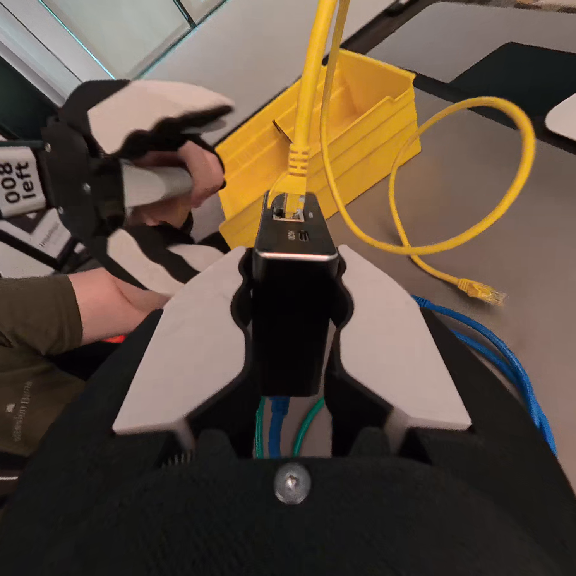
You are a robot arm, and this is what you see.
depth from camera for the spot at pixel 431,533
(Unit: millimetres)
47

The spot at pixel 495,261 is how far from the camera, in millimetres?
283

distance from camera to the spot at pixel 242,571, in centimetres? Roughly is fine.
4

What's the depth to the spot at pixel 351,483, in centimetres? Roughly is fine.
5

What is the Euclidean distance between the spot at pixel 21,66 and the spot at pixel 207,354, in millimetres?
2942

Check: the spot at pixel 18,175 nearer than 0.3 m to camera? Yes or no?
Yes

